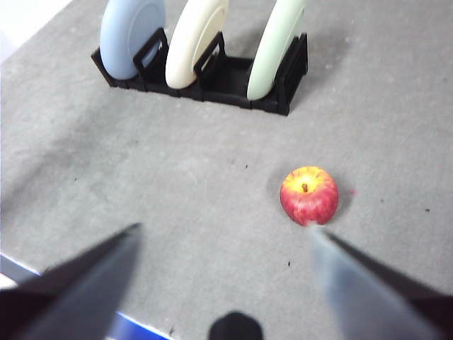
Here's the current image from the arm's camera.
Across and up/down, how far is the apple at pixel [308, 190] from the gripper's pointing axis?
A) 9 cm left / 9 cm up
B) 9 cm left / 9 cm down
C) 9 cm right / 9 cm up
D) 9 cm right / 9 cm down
D
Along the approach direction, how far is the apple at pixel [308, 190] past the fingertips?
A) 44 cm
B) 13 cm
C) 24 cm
C
